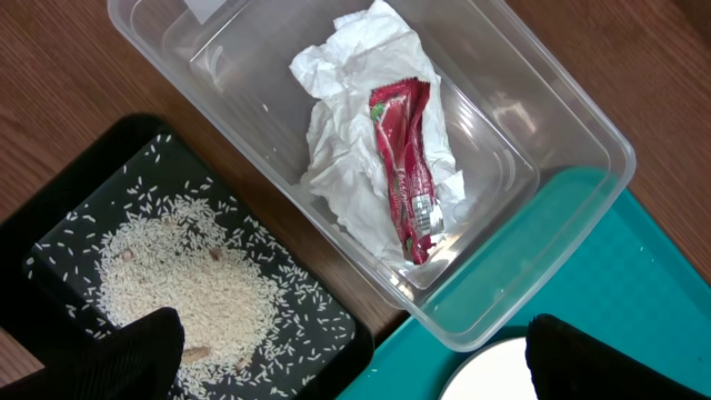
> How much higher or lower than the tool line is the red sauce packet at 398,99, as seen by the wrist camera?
up: 2.1 centimetres
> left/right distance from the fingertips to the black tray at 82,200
left: 22.9 centimetres
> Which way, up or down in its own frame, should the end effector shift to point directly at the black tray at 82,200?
down
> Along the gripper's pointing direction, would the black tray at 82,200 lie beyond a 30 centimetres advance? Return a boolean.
false
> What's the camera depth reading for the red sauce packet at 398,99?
around 27.3 centimetres
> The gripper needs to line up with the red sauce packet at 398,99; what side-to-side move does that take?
right: 3.1 centimetres
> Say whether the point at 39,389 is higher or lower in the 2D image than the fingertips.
lower
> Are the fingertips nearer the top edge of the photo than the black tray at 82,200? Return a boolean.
false
